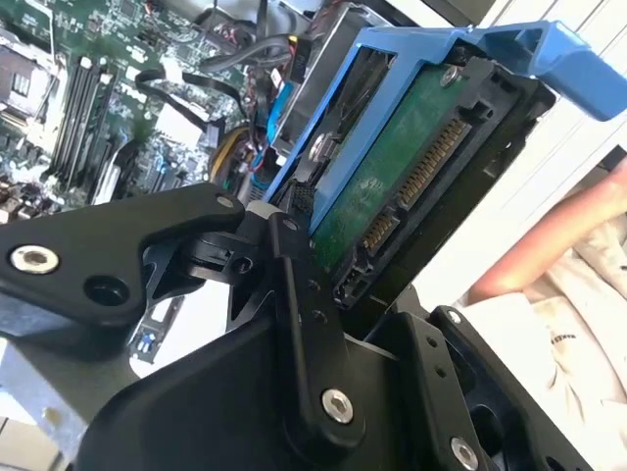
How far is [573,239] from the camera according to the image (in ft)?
2.051

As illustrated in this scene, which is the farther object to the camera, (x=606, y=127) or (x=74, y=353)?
(x=606, y=127)

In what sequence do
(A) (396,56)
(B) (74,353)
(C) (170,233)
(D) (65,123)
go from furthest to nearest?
(D) (65,123), (A) (396,56), (C) (170,233), (B) (74,353)

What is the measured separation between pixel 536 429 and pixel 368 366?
1.58 inches

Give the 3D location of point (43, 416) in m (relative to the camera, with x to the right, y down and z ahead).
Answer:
(-0.043, 0.029, 0.061)

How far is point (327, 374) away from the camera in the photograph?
6.9cm

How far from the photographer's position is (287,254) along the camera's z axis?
0.320ft

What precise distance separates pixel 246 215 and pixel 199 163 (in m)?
0.353

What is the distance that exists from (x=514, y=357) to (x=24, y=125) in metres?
0.749

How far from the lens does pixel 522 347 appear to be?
62.7cm

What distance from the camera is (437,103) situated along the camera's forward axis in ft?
0.321

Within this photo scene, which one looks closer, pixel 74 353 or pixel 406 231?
pixel 74 353

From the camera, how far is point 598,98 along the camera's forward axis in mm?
77

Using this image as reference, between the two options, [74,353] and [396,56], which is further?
[396,56]

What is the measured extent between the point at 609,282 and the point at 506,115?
2.650 ft

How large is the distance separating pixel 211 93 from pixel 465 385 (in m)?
0.380

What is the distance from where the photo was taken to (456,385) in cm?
8.3

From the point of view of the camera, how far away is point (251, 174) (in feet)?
1.176

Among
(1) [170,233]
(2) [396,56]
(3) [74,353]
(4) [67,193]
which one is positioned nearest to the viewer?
(3) [74,353]

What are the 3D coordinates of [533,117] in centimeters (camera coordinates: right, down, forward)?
(4.8, -2.6, 8.4)

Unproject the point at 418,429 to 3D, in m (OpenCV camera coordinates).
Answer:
(0.020, 0.036, 0.072)

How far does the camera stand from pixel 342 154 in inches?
5.51

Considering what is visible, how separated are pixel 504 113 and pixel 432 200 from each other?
0.081ft
